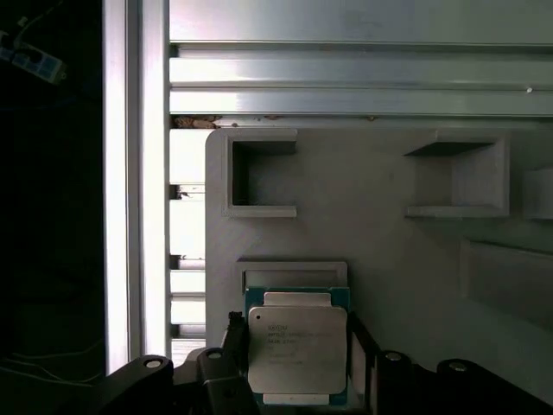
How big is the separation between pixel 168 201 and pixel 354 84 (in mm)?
125

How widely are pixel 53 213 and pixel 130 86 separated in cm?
100.2

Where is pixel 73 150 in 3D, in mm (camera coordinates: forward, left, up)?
(1001, 592, 186)

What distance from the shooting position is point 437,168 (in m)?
0.186

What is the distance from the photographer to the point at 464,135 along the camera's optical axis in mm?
149

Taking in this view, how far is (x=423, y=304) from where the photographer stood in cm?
18.9

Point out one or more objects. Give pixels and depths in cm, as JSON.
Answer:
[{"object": "grey fixture plate", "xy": [379, 241], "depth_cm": 18.7}, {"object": "cpu", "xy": [298, 351], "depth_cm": 14.6}]

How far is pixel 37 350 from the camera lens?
40.76 inches

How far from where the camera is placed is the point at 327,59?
0.192 meters

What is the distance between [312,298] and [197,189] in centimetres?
8.9

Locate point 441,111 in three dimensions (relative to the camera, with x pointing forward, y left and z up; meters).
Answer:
(0.193, -0.094, 0.058)

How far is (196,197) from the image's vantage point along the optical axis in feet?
0.637

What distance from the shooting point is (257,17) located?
191 mm

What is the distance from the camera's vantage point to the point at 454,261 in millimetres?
188
